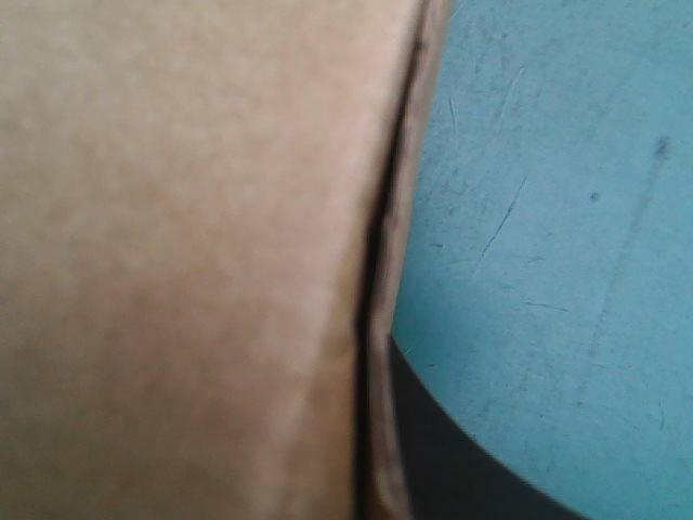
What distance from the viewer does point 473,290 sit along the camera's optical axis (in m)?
0.247

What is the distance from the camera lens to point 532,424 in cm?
24.0

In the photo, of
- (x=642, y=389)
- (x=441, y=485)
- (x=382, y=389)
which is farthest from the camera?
(x=642, y=389)

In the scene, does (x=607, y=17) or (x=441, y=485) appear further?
(x=607, y=17)

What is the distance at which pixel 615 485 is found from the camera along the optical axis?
0.236 metres

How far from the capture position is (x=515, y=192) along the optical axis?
24.9cm

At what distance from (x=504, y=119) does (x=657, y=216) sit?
8.1 centimetres

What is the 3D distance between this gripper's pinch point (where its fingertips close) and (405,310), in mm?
129

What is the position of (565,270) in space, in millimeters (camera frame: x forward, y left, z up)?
(244, -100, -16)

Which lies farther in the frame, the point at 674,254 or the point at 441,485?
the point at 674,254

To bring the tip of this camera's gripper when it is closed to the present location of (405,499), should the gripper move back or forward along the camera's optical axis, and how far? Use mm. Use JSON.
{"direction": "back", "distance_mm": 59}

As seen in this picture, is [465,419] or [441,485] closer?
[441,485]

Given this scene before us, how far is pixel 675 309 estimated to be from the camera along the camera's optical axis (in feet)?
0.783

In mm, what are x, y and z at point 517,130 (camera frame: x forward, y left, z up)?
(251, -80, 49)

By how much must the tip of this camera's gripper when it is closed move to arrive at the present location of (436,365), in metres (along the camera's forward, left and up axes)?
(0.123, -0.041, -0.028)

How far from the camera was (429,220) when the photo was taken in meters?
0.251

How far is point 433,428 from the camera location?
0.082 meters

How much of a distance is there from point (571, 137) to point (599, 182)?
0.96 inches

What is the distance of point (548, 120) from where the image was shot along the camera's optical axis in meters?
0.251

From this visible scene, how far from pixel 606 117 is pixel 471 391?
14.0cm

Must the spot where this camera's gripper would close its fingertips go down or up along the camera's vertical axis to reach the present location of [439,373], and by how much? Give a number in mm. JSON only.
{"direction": "down", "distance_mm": 31}

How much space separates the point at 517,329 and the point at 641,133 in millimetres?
106

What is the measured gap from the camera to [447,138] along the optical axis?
254mm

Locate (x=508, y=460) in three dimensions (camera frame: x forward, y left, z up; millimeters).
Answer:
(241, -73, -101)

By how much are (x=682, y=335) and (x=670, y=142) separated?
0.284 ft

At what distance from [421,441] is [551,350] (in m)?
0.185

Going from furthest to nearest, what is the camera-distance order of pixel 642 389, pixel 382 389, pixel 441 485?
pixel 642 389 → pixel 382 389 → pixel 441 485
